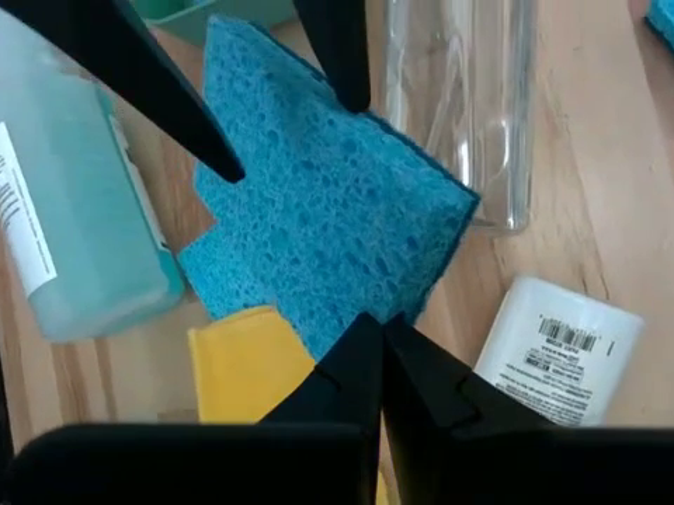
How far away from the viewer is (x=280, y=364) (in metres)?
0.282

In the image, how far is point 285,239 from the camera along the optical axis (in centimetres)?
12.2

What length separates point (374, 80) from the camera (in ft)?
0.964

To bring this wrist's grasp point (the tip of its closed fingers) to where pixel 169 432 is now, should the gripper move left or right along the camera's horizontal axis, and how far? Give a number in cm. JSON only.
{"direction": "left", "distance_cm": 2.4}

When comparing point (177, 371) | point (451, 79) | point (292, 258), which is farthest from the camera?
point (177, 371)

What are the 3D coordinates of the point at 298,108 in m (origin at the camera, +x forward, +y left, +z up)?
(0.109, 0.009, 0.034)

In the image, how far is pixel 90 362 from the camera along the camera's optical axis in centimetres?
35.0

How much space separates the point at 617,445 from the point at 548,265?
0.249 m

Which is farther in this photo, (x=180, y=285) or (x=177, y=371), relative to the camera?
(x=177, y=371)

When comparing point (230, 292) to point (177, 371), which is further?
point (177, 371)

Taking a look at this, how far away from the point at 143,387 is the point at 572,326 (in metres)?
0.289

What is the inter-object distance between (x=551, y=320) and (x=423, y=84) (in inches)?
6.24

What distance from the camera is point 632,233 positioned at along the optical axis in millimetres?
250

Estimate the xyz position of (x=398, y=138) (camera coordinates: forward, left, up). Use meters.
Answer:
(0.097, -0.013, 0.024)

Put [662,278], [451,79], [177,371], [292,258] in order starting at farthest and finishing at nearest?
1. [177,371]
2. [451,79]
3. [662,278]
4. [292,258]

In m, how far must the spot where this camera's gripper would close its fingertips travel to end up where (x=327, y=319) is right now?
0.014

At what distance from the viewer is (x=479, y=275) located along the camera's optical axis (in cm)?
27.2

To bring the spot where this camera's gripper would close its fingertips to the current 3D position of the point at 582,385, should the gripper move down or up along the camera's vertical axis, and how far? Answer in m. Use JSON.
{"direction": "down", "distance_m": 0.047}

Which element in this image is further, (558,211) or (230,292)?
(230,292)

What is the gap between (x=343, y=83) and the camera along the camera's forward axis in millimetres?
98

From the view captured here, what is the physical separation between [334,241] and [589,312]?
173 mm

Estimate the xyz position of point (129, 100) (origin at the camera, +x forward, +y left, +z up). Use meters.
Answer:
(0.086, 0.039, 0.029)

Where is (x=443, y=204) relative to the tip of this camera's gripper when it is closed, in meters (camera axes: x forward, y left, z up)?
(-0.023, -0.009, 0.028)

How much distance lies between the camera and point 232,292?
298 millimetres

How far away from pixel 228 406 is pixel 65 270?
12.3cm

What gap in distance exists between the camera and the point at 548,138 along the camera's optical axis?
0.865ft

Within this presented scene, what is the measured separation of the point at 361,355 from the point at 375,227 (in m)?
0.028
